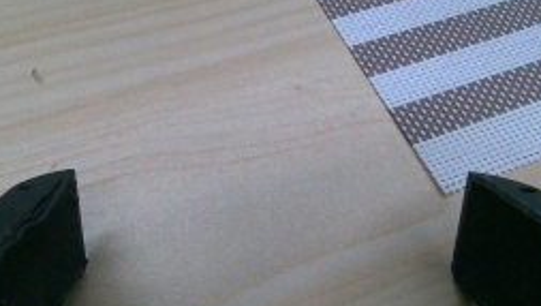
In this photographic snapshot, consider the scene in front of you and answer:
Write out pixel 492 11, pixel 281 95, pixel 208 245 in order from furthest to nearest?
pixel 492 11 > pixel 281 95 > pixel 208 245

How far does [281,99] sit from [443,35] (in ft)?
0.17

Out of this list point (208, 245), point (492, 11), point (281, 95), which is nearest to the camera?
point (208, 245)

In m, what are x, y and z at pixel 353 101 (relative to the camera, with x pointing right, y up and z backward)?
(0.022, 0.013, -0.126)

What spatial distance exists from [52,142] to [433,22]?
11.2 centimetres

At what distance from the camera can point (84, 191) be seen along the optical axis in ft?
0.35

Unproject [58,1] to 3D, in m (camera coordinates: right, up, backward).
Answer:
(-0.064, 0.046, -0.137)

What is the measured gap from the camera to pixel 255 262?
4.02 inches

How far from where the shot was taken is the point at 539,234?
0.236ft

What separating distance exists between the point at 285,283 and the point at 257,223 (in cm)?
1.5

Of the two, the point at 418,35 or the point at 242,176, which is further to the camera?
the point at 418,35

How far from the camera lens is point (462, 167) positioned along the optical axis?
118 millimetres

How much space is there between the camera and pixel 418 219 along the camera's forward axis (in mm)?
111

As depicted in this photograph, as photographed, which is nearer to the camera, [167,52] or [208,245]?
[208,245]

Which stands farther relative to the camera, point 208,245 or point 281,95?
point 281,95

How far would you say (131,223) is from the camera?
0.341ft

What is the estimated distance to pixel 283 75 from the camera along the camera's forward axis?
129mm

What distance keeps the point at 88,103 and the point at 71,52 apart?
0.063ft

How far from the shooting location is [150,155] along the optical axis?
0.372ft

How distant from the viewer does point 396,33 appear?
139 mm

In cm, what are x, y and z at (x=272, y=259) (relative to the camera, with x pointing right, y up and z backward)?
(0.0, -2.4, -10.3)

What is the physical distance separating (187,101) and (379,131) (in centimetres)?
5.0
